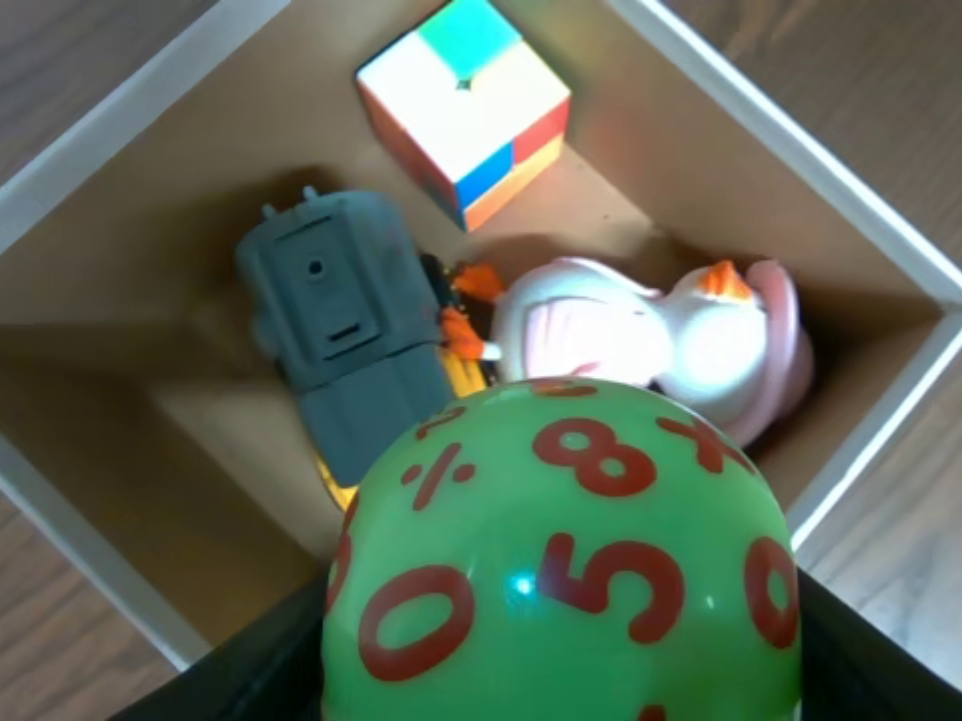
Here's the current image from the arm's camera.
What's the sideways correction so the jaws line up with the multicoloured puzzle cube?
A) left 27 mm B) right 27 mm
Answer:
A) left 27 mm
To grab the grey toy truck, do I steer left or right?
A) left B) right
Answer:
A) left
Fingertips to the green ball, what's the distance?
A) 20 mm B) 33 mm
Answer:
B) 33 mm
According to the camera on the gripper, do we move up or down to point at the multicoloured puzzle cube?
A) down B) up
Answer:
B) up
